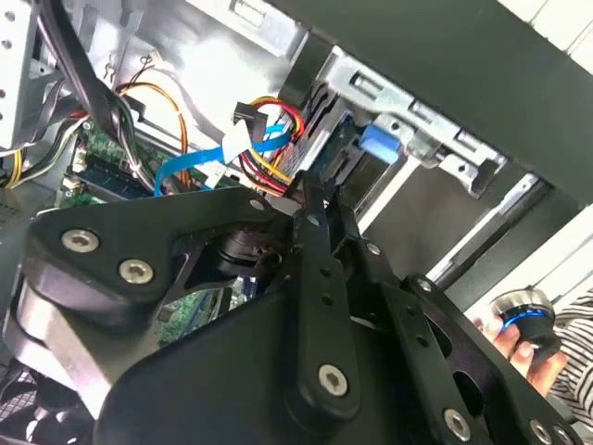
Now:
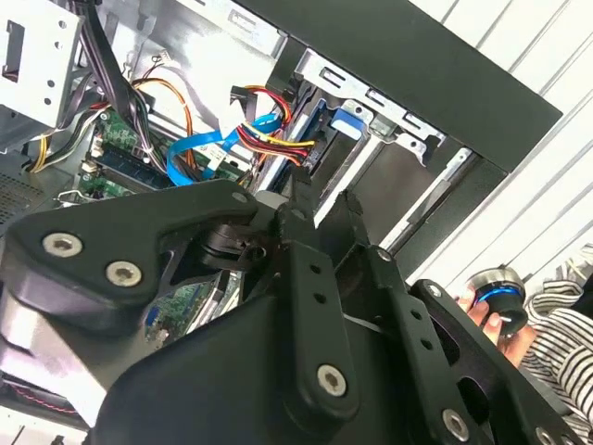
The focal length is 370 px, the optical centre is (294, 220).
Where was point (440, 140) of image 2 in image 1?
[499, 165]
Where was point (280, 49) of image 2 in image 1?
[298, 49]
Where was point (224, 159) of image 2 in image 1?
[224, 174]
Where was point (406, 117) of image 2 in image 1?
[458, 137]
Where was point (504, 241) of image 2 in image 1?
[533, 260]
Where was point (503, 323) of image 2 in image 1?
[534, 351]
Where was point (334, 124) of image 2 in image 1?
[363, 145]
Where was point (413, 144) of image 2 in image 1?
[462, 168]
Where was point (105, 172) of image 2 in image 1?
[89, 188]
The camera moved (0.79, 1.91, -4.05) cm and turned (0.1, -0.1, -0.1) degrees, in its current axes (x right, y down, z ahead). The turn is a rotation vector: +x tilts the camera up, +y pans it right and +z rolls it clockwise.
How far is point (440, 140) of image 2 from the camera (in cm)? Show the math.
Same point in image 1: (499, 165)
Lens distortion: small
Without the rotation = (499, 165) rotated by (-0.1, 0.1, 0.1) degrees = (500, 166)
Parallax in x = 500 - 440 = 60 px
Pixels from centre = 500 - 294 = 206 px
Depth = (focal length * move right - pixels from centre * move ahead) / parallax = (370 * 0.79 - 206 * (-4.05)) / 60 = (292.3 - (-834.3)) / 60 = 1126.6 / 60 = 18.8 cm
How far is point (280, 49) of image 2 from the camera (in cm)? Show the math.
Same point in image 1: (298, 49)
Lens distortion: small
Without the rotation = (298, 49) rotated by (-0.1, 0.1, 0.1) degrees = (299, 50)
Parallax in x = 299 - 280 = 19 px
Pixels from centre = 299 - 294 = 5 px
Depth = (focal length * move right - pixels from centre * move ahead) / parallax = (370 * 0.79 - 5 * (-4.05)) / 19 = (292.3 - (-20.25)) / 19 = 312.55 / 19 = 16.4 cm
